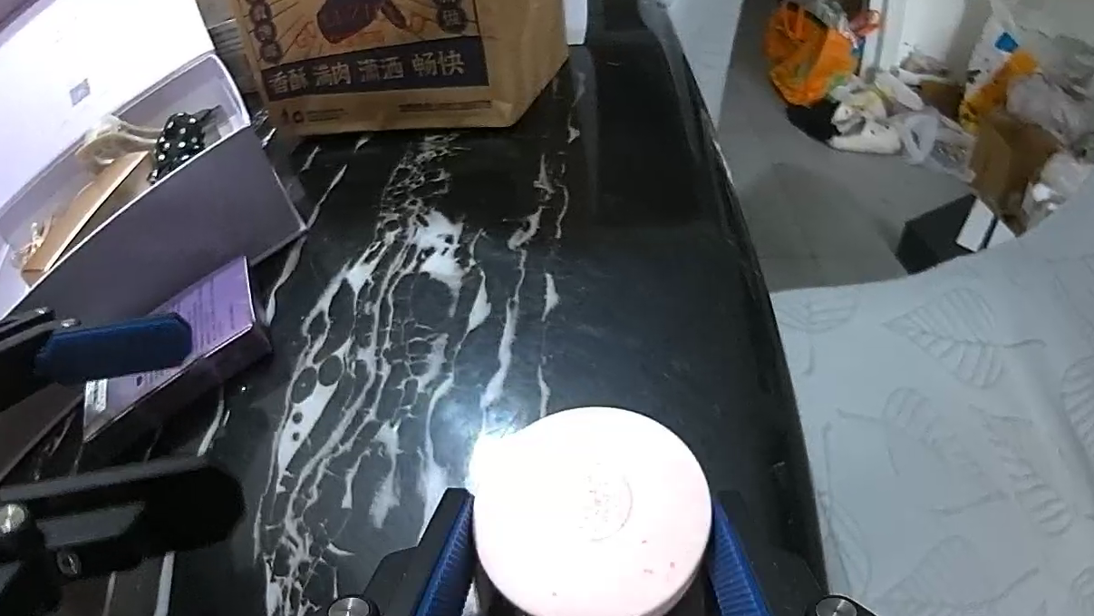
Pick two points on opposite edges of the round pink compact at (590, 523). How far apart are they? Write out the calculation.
Actual span ~ 4.8 cm
Edges: (473, 523), (711, 523)
Span in the image = 711 - 473 = 238 px
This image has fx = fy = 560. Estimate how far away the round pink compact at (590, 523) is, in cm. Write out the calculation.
Distance = focal length * actual span / span in the image = 560 * 4.8 / 238 = 11.3 cm
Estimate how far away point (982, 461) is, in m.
0.387
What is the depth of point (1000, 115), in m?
1.207
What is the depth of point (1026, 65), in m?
1.129
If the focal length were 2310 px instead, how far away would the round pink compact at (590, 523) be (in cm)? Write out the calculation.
Distance = focal length * actual span / span in the image = 2310 * 4.8 / 238 = 46.6 cm
